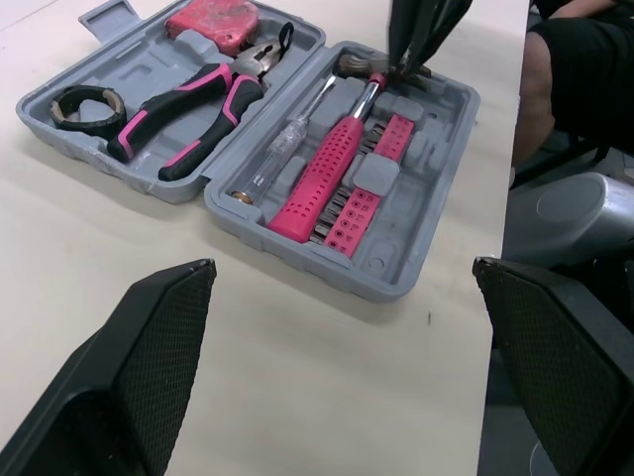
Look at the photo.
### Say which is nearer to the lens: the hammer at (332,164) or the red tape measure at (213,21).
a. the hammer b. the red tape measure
a

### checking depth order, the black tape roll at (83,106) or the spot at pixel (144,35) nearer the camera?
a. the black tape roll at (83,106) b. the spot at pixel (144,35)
a

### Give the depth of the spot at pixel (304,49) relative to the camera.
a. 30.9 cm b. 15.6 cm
a

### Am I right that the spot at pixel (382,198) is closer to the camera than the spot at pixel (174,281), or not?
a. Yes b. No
b

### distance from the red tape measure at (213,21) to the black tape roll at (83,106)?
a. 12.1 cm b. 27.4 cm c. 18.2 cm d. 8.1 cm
a

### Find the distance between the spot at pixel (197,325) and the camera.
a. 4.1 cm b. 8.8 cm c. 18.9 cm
b

